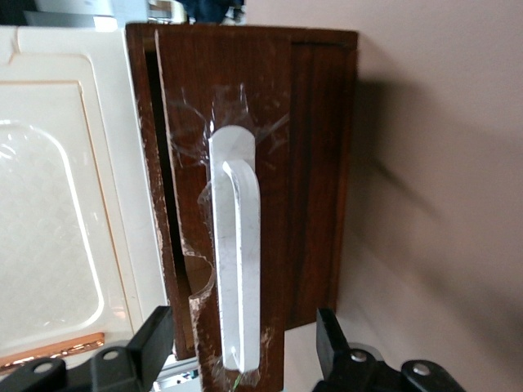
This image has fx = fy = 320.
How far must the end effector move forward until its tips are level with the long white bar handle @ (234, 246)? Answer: Around 2.1 in.
